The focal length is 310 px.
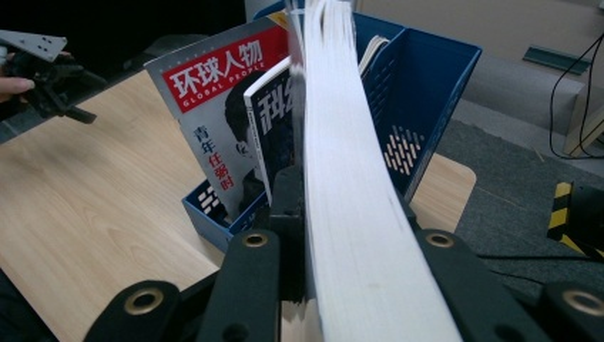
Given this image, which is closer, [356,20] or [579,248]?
[356,20]

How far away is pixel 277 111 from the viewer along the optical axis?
0.33m

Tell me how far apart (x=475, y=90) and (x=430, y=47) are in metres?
1.62

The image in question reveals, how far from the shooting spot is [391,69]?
14.54 inches

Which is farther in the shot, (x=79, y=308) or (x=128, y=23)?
(x=128, y=23)

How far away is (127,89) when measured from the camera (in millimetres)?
737

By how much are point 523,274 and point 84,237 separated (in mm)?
1270

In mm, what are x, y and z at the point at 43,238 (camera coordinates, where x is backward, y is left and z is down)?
(-480, 403, 106)

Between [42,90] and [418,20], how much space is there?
149.7cm

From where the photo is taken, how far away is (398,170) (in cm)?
49.9

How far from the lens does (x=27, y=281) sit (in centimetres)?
43.6

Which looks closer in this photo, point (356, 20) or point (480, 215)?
point (356, 20)

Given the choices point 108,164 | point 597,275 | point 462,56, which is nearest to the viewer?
point 462,56

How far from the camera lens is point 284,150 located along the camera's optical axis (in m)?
0.37

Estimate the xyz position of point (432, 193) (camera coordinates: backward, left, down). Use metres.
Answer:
(-0.537, -0.229, 0.039)

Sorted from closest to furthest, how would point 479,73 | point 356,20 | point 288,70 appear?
1. point 288,70
2. point 356,20
3. point 479,73

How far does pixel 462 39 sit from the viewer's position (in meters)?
1.40

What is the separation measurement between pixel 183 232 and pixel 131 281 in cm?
9.5

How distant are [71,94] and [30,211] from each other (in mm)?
1497

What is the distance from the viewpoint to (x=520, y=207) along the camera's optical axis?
4.012 ft

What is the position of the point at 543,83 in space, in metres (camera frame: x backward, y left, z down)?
(-1.748, -1.384, -0.499)

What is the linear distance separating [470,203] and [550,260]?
31.3 centimetres

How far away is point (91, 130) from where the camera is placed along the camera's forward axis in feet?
2.11
